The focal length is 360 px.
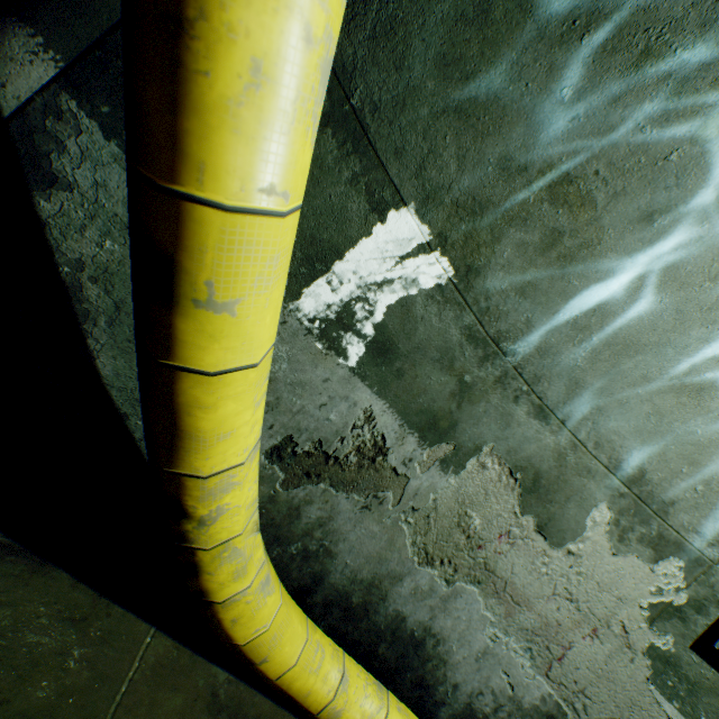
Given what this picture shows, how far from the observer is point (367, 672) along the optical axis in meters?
2.66

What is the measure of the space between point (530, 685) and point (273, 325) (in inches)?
138

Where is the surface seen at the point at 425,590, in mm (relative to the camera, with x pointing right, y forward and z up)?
(532, 2912, -1870)

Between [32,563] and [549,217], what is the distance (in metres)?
3.46

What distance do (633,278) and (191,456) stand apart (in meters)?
2.77

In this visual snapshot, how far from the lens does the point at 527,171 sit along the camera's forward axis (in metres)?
2.08

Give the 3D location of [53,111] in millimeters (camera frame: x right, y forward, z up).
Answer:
(-1160, 1362, 939)

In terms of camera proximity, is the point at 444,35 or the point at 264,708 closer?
the point at 444,35

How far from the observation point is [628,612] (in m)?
2.78

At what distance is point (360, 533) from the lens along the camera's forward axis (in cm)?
280

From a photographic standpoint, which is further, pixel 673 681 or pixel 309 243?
pixel 673 681

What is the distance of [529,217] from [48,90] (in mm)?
2394

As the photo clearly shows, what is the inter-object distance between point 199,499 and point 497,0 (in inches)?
97.5

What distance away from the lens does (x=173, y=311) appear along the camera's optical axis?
952 millimetres

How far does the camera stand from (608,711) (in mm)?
2674

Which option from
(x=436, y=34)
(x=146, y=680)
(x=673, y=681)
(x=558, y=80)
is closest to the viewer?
(x=436, y=34)

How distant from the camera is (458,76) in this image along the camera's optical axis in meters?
1.79

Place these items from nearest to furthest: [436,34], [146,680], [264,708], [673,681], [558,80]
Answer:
[436,34] < [558,80] < [146,680] < [264,708] < [673,681]

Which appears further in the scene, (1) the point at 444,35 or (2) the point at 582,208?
(2) the point at 582,208

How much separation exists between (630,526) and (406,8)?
372cm

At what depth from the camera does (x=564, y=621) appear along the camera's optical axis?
2852 millimetres

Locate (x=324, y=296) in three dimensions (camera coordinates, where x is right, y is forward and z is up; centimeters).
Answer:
(-22, 220, 39)

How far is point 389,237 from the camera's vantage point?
2191mm
